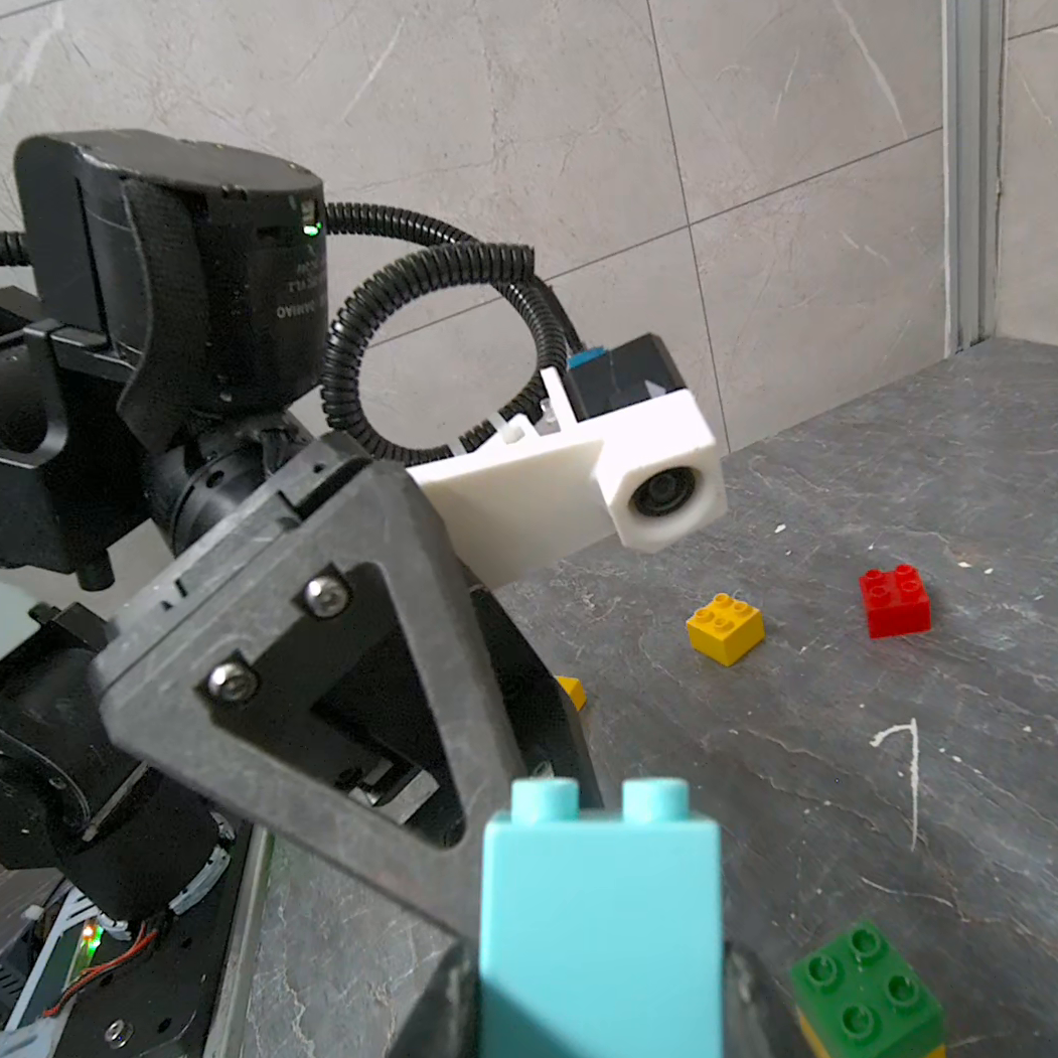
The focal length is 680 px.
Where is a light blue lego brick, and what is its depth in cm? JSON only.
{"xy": [597, 889], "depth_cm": 8.7}
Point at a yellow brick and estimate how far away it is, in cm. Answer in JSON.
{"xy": [724, 629], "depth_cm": 39.0}
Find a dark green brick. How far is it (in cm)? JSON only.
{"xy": [872, 1011], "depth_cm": 19.4}
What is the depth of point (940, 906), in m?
0.254
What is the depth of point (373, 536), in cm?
12.6
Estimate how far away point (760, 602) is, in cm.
43.6
